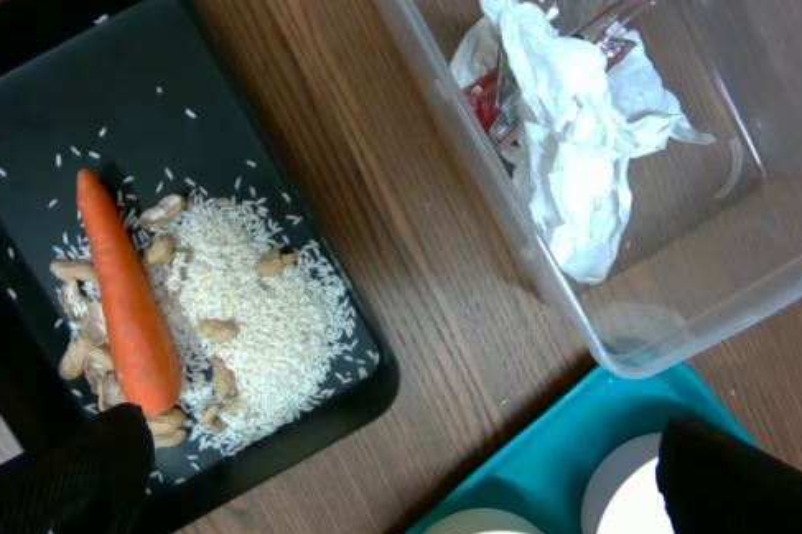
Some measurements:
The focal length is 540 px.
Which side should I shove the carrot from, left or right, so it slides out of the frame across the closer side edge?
right
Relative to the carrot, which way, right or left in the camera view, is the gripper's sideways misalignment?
right
